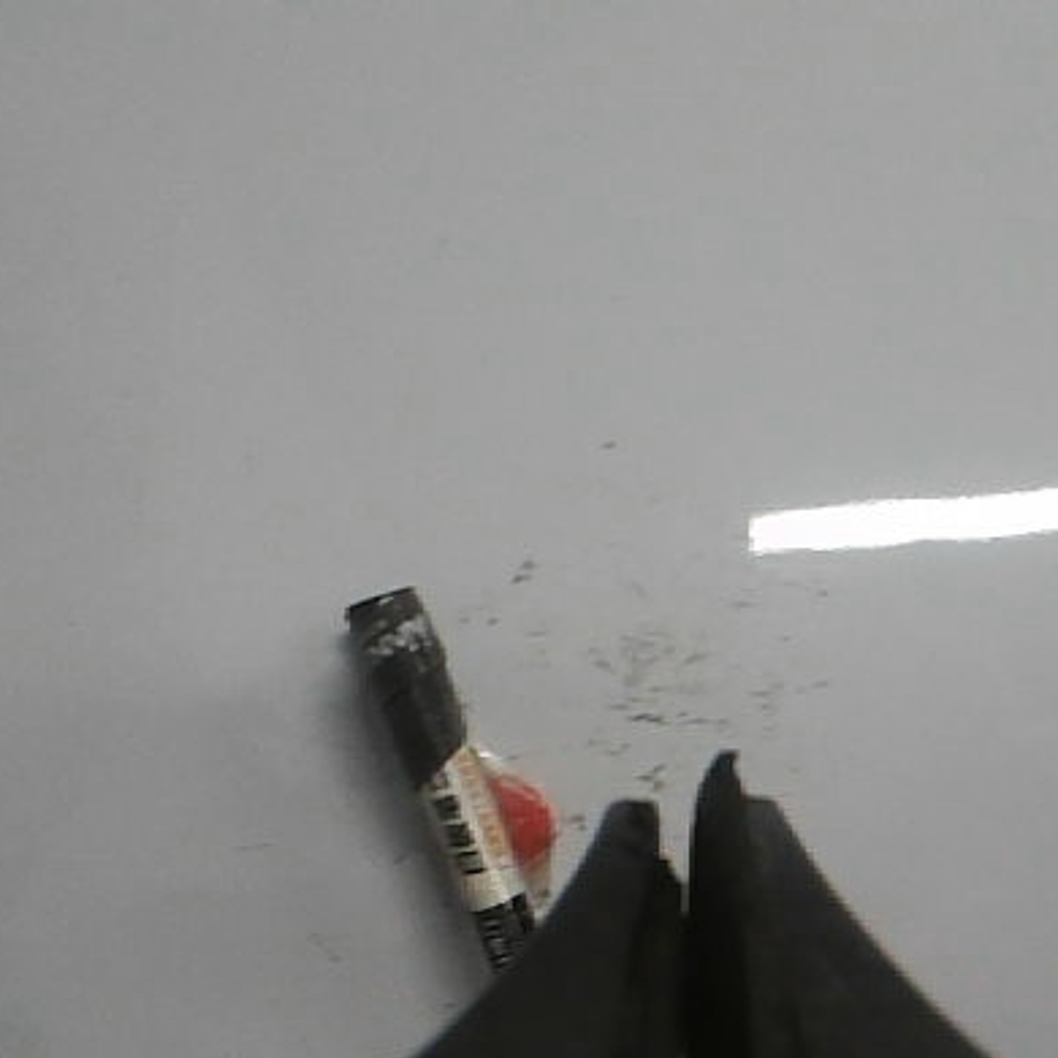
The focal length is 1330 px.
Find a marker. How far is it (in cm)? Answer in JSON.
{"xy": [410, 684], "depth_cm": 32.5}
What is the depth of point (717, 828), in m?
0.114
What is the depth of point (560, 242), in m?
0.353
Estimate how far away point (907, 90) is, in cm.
35.6
